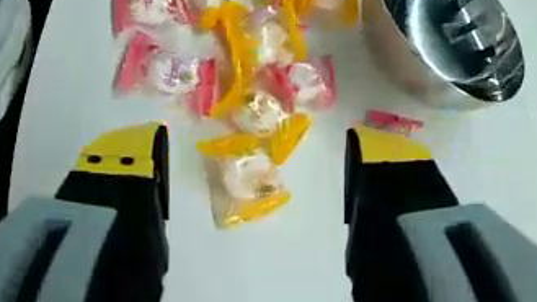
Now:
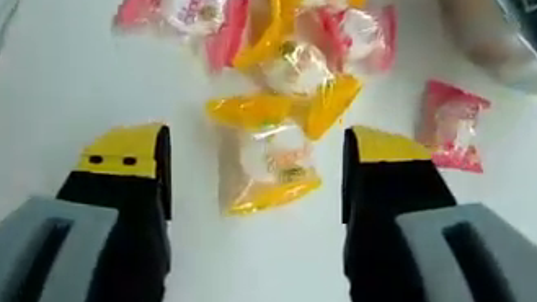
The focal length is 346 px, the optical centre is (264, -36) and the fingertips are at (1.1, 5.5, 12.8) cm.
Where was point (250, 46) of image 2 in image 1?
[221, 99]
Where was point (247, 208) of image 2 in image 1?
[235, 220]
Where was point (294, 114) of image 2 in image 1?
[261, 146]
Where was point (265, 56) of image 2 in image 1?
[233, 105]
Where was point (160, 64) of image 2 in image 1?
[153, 117]
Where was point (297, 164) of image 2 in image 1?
[268, 183]
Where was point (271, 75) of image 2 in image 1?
[240, 119]
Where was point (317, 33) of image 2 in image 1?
[271, 84]
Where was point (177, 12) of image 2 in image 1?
[161, 78]
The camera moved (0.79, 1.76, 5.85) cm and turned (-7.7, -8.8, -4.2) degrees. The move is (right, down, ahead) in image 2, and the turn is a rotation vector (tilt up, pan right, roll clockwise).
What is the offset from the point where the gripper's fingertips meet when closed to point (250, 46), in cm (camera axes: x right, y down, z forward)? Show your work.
Same point in image 1: (221, 99)
Lens distortion: too large to triangulate
Estimated depth ≈ 19.0 cm
Right of the camera = (x − centre x) × depth ÷ focal length = (250 − 264) × 19.0 ÷ 346 = -0.8 cm
Down from the camera = (y − centre y) × depth ÷ focal length = (46 − (-36)) × 19.0 ÷ 346 = 4.5 cm
From the fingertips = (right, down, depth) − fingertips = (-0.8, 4.5, 19.0) − (1.1, 5.5, 12.8) = (-1.9, -1.0, 6.2) cm
If I closed now, would that point be between the fingertips? no
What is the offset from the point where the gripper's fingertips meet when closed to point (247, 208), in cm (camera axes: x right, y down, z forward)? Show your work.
Same point in image 1: (235, 220)
Lens distortion: too large to triangulate
Estimated depth ≈ 13.8 cm
Right of the camera ≈ -0.8 cm
Down from the camera ≈ 12.0 cm
From the fingertips = (right, down, depth) − fingertips = (-0.8, 12.0, 13.8) − (1.1, 5.5, 12.8) = (-1.9, 6.5, 1.0) cm
If I closed now, would that point be between the fingertips? no
